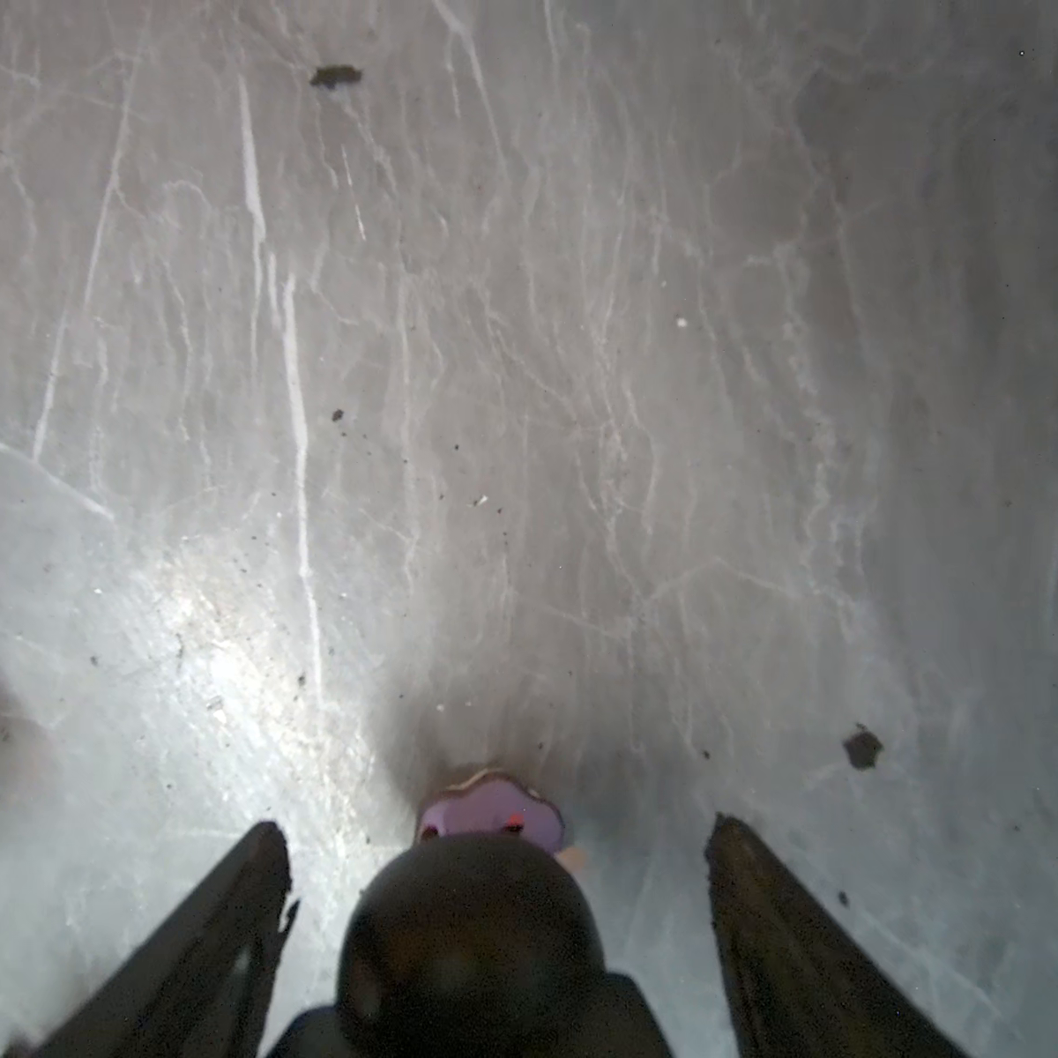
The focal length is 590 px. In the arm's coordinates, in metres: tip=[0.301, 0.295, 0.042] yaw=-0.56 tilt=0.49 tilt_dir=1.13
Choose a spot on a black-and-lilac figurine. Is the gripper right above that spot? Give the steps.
Black-and-lilac figurine: pixel (465, 923)
Where the gripper would land: (490, 850)
Gap right in the picture ≈ -0.002 m
Gap up in the picture ≈ 0.001 m
Picture right, in the arm's axes = (cos(yaw), sin(yaw)) = (cos(-0.56), sin(-0.56)) = (0.847, -0.531)
Picture up, in the arm's axes = (-sin(yaw), cos(yaw)) = (0.531, 0.847)
Move = gap right × picture right + gap up × picture up = -0.002 × (0.847, -0.531) + 0.001 × (0.531, 0.847) = (-0.001, 0.002) m
Target = tip + move = (0.301, 0.295) + (-0.001, 0.002) = (0.300, 0.297) m
Distance to move = √((-0.001)² + 0.002²) = 0.002 m
Lined up (within 0.02 m)? 0.002 < 0.02, so yes
